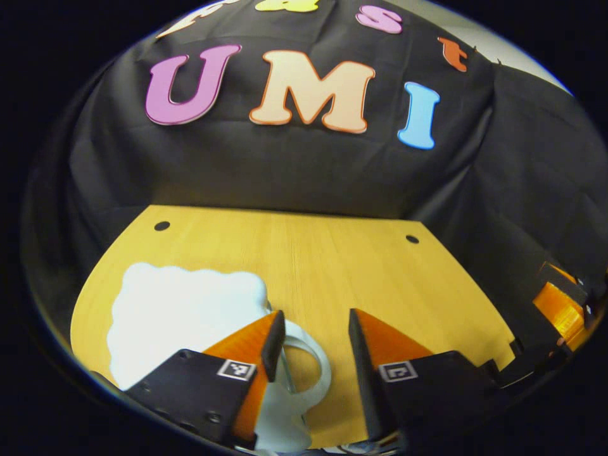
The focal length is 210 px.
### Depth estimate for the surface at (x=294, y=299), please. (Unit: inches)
16.4 in

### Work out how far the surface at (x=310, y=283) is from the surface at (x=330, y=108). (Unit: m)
0.555 m

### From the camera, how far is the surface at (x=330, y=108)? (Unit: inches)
19.7 in

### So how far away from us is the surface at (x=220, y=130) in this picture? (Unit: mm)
486 mm

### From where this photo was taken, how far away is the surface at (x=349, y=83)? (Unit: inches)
17.5 in

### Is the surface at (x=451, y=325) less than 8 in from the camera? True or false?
false

